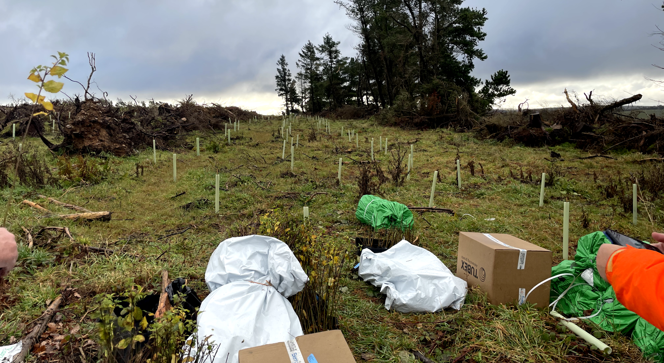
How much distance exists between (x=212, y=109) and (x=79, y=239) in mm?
19971

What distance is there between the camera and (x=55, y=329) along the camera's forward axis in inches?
94.8

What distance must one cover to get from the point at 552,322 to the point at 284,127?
1848 centimetres

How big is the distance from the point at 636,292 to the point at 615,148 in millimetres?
12319

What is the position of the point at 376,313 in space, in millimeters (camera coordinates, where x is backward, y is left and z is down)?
(-2949, -398, 1188)

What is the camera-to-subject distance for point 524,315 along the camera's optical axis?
2629 millimetres

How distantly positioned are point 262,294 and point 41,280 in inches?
96.3

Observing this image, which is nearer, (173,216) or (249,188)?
(173,216)

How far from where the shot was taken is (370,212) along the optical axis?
16.9 ft

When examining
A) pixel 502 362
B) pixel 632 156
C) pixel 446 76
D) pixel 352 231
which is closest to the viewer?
pixel 502 362

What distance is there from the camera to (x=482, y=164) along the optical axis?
33.9 feet

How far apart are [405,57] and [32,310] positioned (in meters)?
27.8

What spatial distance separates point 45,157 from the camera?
9.66m

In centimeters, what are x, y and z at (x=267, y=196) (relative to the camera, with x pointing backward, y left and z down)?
(-684, 135, 32)

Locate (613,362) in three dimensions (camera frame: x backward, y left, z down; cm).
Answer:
(-215, -185, 119)

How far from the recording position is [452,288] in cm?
294

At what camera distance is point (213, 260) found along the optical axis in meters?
2.50

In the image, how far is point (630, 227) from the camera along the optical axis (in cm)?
500

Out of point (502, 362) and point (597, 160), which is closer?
point (502, 362)

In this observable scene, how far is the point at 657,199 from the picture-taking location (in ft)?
19.6

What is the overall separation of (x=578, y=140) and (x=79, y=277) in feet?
47.6

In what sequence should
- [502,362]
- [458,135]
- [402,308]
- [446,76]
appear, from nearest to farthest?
[502,362]
[402,308]
[458,135]
[446,76]
